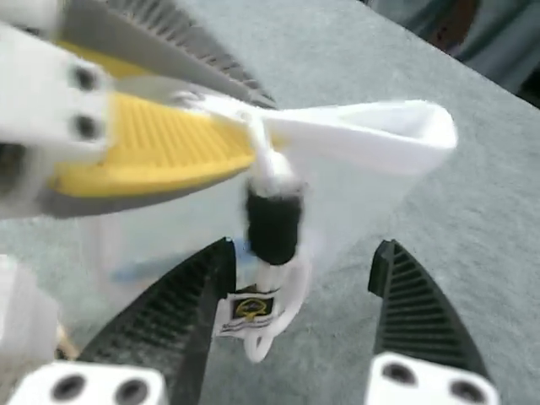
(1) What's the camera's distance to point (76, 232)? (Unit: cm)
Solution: 32.0 cm
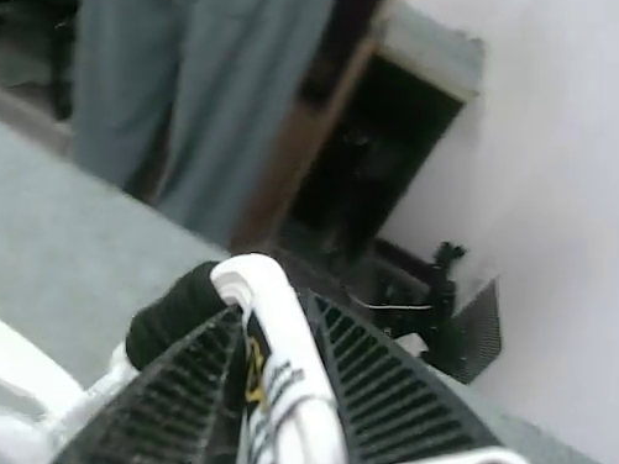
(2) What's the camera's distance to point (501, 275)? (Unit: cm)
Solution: 146.3 cm
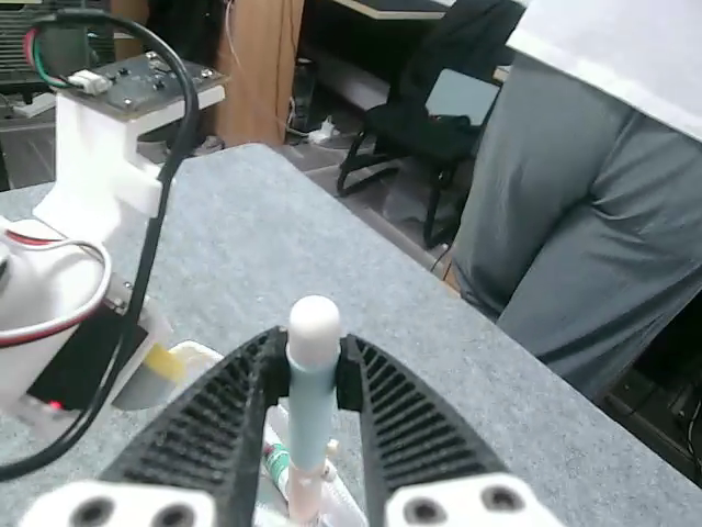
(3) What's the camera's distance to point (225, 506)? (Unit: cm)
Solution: 7.6 cm
